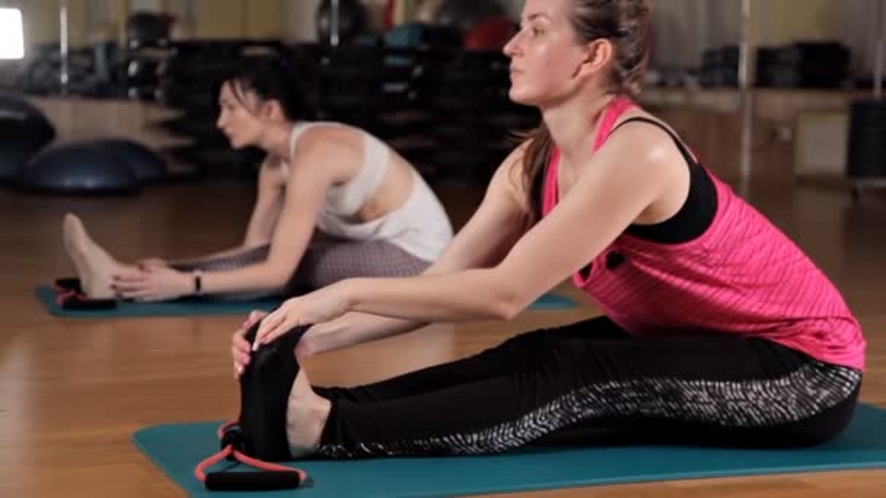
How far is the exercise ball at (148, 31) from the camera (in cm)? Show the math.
Opposite edges: (126, 24), (174, 24)
Physical size: about 30.9 cm
Apparent size = 174 - 126 = 48 px
Focal length: about 1430 px
Distance = focal length * physical size / apparent size = 1430 * 30.9 / 48 = 920.6 cm
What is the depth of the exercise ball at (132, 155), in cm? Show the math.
Opposite edges: (97, 141), (167, 174)
Physical size: about 41.3 cm
Apparent size = sqrt((167 - 97)^2 + (174 - 141)^2) = 77 px
Distance = focal length * physical size / apparent size = 1430 * 41.3 / 77 = 767.0 cm
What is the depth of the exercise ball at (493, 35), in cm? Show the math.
Opposite edges: (466, 33), (514, 33)
Physical size: about 29.7 cm
Apparent size = 514 - 466 = 48 px
Distance = focal length * physical size / apparent size = 1430 * 29.7 / 48 = 884.8 cm
